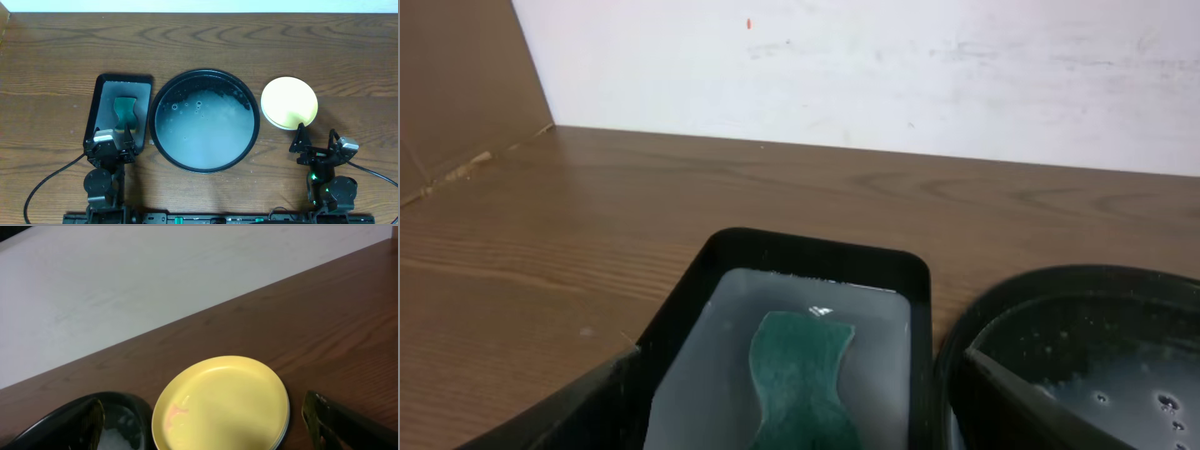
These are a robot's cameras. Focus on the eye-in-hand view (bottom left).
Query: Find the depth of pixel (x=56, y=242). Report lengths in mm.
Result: 523
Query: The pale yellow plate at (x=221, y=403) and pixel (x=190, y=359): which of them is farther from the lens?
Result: pixel (x=190, y=359)
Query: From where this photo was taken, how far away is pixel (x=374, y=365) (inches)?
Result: 11
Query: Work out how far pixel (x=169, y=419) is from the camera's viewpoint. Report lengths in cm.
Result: 30
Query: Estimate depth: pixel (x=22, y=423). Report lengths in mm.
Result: 471
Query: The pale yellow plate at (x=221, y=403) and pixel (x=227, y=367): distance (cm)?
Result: 7
